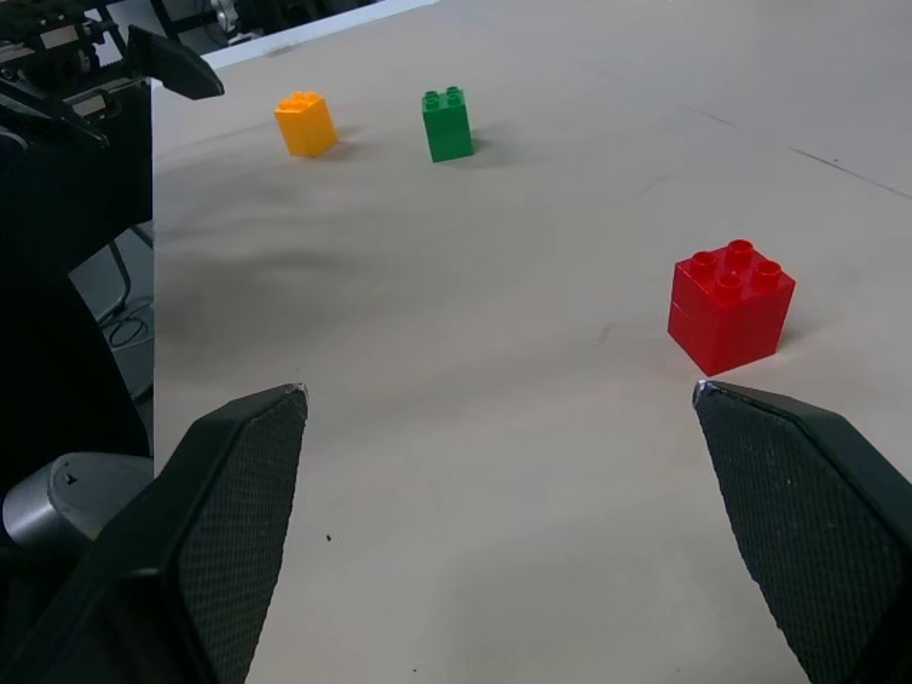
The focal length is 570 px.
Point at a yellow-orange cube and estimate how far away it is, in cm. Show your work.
Pixel: (302, 114)
Endpoints: (294, 92), (316, 156)
Span in pixels = √((316 - 294)² + (156 - 92)²) = 68 px
Physical span ≈ 4.9 cm
Depth = focal length · physical span / span in pixels = 570 · 4.9 / 68 = 41.1 cm
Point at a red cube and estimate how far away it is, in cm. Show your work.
Pixel: (730, 292)
Endpoints: (668, 325), (794, 284)
Span in pixels = √((794 - 668)² + (325 - 284)²) = 133 px
Physical span ≈ 4.5 cm
Depth = focal length · physical span / span in pixels = 570 · 4.5 / 133 = 19.3 cm
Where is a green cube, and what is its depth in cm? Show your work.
Pixel: (445, 110)
Endpoints: (441, 93), (453, 157)
Span in pixels = √((453 - 441)² + (157 - 93)²) = 65 px
Physical span ≈ 4.4 cm
Depth = focal length · physical span / span in pixels = 570 · 4.4 / 65 = 38.6 cm
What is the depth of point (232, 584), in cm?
6.8
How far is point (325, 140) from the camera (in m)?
0.442
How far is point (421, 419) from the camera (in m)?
0.217
